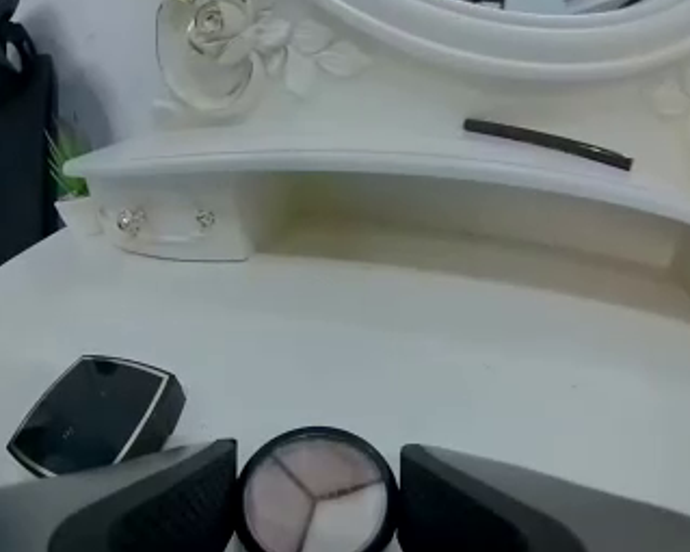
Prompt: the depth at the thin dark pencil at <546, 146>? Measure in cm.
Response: 21.0 centimeters

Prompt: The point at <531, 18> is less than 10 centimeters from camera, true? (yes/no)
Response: No

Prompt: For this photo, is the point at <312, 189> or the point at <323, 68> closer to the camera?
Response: The point at <323, 68>

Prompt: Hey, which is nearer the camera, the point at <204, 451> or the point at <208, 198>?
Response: The point at <204, 451>

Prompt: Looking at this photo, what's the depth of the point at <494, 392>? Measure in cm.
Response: 14.7 centimeters

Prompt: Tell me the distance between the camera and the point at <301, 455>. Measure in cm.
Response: 9.2 centimeters

